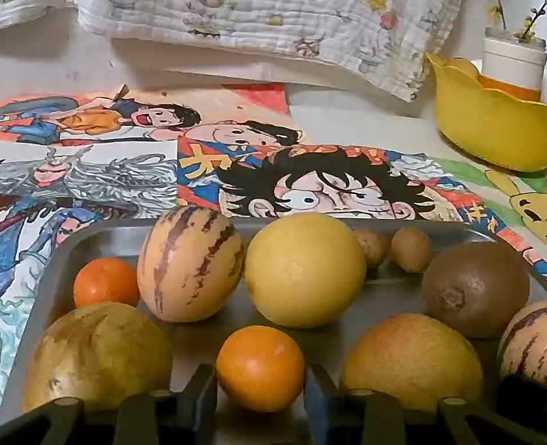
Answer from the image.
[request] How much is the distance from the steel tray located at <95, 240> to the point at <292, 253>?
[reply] about 12.4cm
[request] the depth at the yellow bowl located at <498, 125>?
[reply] about 41.7cm
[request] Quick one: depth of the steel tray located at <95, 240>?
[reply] about 23.8cm
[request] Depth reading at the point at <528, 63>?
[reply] about 40.1cm
